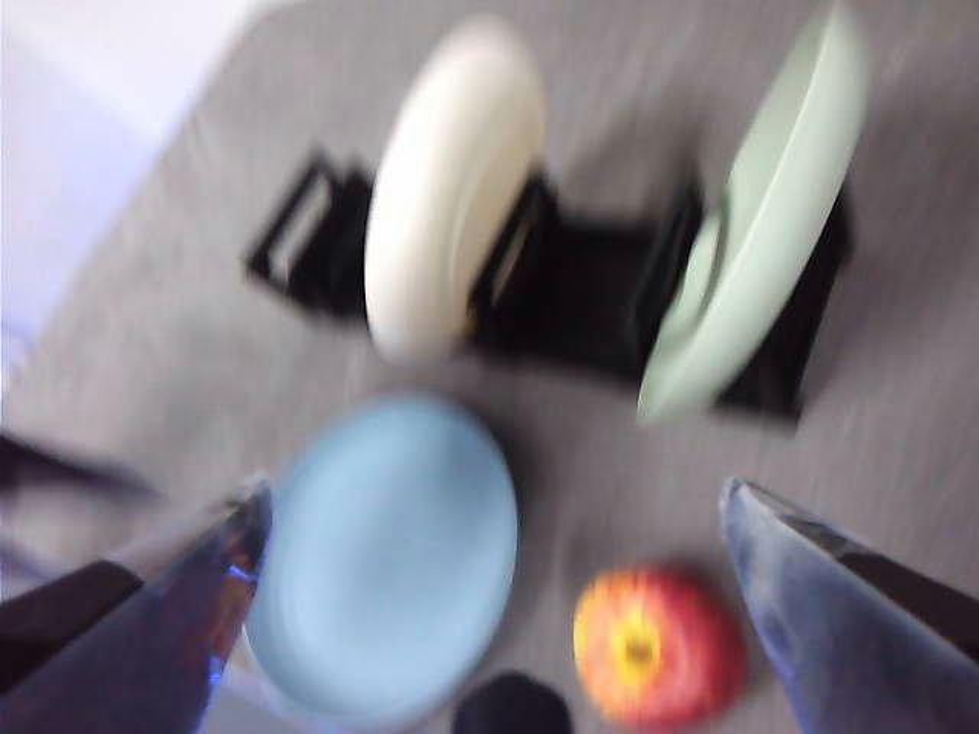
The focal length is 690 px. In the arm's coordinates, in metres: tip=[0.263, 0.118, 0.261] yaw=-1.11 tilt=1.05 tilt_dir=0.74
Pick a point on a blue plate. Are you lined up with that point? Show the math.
Blue plate: pixel (378, 604)
Where the gripper would land if lowered vertically: (696, 678)
Error right in the image ≈ -0.194 m
Error up in the image ≈ 0.067 m
Image right, in the arm's axes = (cos(yaw), sin(yaw)) = (cos(-1.11), sin(-1.11)) = (0.445, -0.896)
Image up, in the arm's axes = (-sin(yaw), cos(yaw)) = (0.896, 0.445)
Move = error right * image right + error up * image up = -0.194 * (0.445, -0.896) + 0.067 * (0.896, 0.445) = (-0.026, 0.204) m
Goal = tip + move = (0.263, 0.118) + (-0.026, 0.204) = (0.237, 0.322) m
Distance to move = sqrt((-0.026)^2 + 0.204^2) = 0.206 m
Lined up (within 0.02 m)? 0.206 >= 0.02, so no
